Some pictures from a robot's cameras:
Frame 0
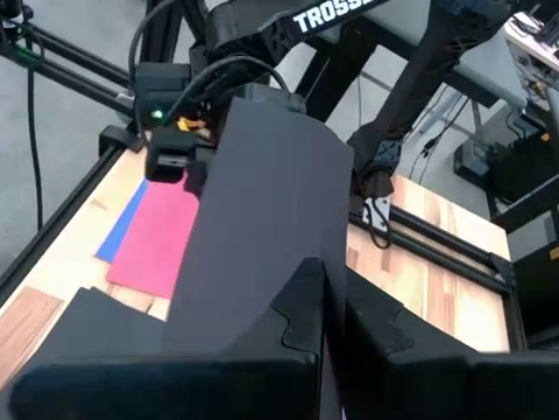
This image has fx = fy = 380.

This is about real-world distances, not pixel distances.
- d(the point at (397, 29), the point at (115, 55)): 1445 millimetres
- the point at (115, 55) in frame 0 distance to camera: 1745 millimetres
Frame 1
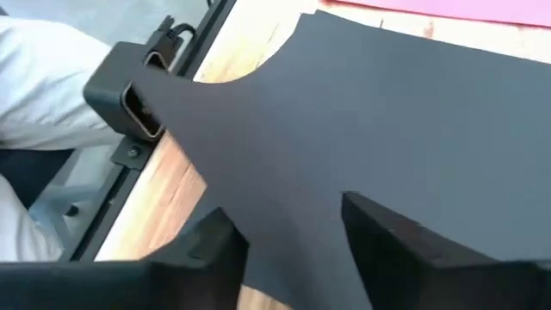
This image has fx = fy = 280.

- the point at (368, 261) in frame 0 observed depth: 633 millimetres
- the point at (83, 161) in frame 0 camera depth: 1426 millimetres
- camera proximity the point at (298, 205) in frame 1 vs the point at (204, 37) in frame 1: the point at (298, 205) in frame 1
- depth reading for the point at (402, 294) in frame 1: 64 millimetres
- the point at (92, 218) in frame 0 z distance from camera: 494 millimetres
